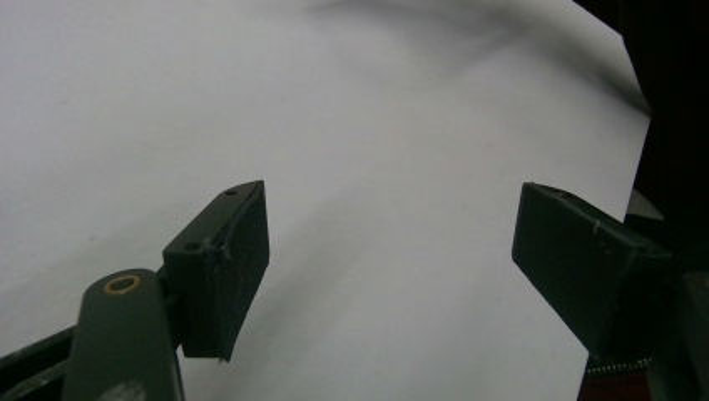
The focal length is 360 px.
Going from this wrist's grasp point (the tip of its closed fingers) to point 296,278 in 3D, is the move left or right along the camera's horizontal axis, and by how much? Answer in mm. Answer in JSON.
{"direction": "left", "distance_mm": 33}

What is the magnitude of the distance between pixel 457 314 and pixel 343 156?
0.096 metres

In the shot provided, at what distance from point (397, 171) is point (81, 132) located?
0.479 feet

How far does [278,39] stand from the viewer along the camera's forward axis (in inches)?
8.81

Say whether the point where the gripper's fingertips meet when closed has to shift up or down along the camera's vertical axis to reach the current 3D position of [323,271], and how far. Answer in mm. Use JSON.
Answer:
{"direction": "down", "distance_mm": 28}

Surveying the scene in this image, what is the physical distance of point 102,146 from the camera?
0.148 metres

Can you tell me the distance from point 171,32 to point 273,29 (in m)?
0.060

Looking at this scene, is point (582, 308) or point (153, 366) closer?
point (153, 366)

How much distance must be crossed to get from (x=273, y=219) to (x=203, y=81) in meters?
0.085

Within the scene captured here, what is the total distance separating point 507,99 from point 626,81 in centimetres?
19.6

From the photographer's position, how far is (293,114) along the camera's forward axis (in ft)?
0.640

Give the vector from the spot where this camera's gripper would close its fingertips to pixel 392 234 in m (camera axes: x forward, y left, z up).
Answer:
(0.066, -0.008, -0.015)

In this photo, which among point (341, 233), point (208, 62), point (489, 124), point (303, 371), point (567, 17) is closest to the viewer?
point (303, 371)

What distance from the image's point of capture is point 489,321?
17.1 centimetres

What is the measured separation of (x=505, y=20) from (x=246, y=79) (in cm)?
28.2

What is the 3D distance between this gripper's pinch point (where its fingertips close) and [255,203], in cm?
4.1

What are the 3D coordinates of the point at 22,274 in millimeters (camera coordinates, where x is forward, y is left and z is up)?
(116, 107, -24)

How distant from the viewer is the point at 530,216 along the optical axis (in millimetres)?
95

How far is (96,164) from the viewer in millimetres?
143

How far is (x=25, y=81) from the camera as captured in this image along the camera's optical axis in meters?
0.151

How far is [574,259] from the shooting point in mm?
81

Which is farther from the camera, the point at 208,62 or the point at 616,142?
the point at 616,142

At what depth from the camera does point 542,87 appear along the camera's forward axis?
31.0 cm

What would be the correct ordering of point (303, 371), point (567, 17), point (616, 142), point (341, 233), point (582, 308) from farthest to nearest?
1. point (567, 17)
2. point (616, 142)
3. point (341, 233)
4. point (303, 371)
5. point (582, 308)

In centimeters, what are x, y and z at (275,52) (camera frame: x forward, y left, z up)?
(21.6, 4.7, 8.8)

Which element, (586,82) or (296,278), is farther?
(586,82)

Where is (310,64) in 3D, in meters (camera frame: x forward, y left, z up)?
(0.222, 0.027, 0.084)
